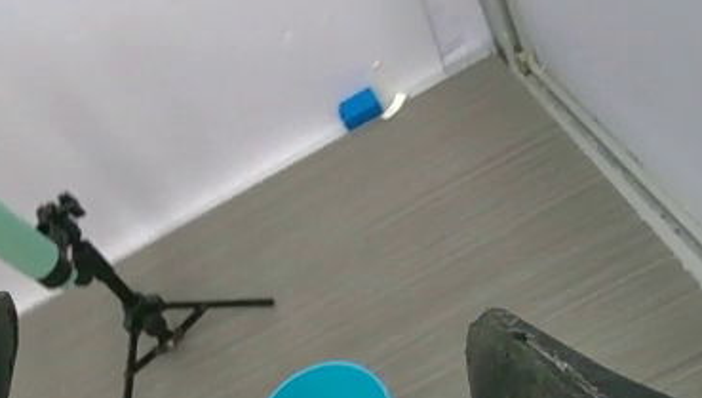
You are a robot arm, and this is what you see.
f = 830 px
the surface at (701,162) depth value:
59.3cm.
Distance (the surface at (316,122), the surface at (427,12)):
16.2cm.
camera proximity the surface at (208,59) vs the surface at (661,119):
The surface at (661,119).
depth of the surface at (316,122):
90.3cm.
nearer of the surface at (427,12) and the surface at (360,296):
The surface at (360,296).
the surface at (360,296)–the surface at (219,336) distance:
14.2cm.
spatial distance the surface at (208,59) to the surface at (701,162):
45.8cm.
